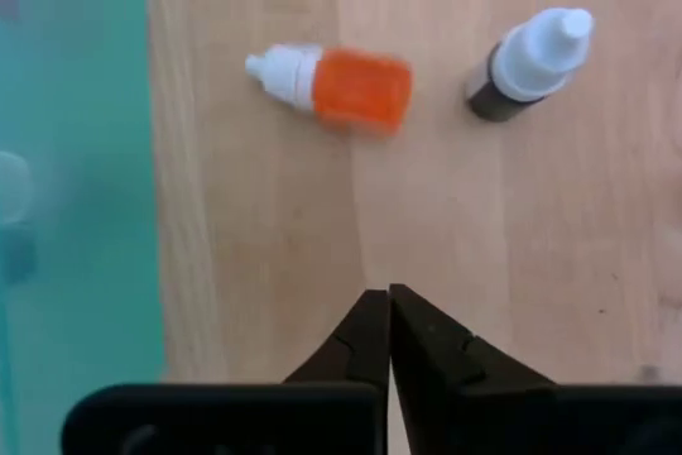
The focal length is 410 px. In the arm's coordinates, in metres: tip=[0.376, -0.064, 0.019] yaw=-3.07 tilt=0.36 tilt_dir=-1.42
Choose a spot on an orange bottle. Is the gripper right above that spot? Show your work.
Orange bottle: at (347, 84)
Spot straight below the gripper: (383, 288)
Gap right in the picture ~ -0.011 m
Gap up in the picture ~ 0.060 m
Picture right, in the arm's axes = (cos(yaw), sin(yaw)) = (cos(-3.07), sin(-3.07)) = (-0.997, -0.072)
Picture up, in the arm's axes = (-sin(yaw), cos(yaw)) = (0.072, -0.997)
Move = gap right * picture right + gap up * picture up = -0.011 * (-0.997, -0.072) + 0.060 * (0.072, -0.997) = (0.015, -0.059) m
New position = tip + move = (0.376, -0.064) + (0.015, -0.059) = (0.391, -0.123) m
Distance to move = sqrt(0.015**2 + (-0.059)**2) = 0.061 m
Lined up (within 0.02 m)? 0.061 >= 0.02, so no
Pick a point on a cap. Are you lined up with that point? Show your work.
Cap: at (543, 48)
Spot straight below the gripper: (383, 288)
Gap right in the picture ~ 0.032 m
Gap up in the picture ~ 0.058 m
Picture right, in the arm's axes = (cos(yaw), sin(yaw)) = (cos(-3.07), sin(-3.07)) = (-0.997, -0.072)
Picture up, in the arm's axes = (-sin(yaw), cos(yaw)) = (0.072, -0.997)
Move = gap right * picture right + gap up * picture up = 0.032 * (-0.997, -0.072) + 0.058 * (0.072, -0.997) = (-0.028, -0.060) m
New position = tip + move = (0.376, -0.064) + (-0.028, -0.060) = (0.348, -0.124) m
Distance to move = sqrt((-0.028)**2 + (-0.060)**2) = 0.066 m
Lined up (within 0.02 m)? 0.066 >= 0.02, so no
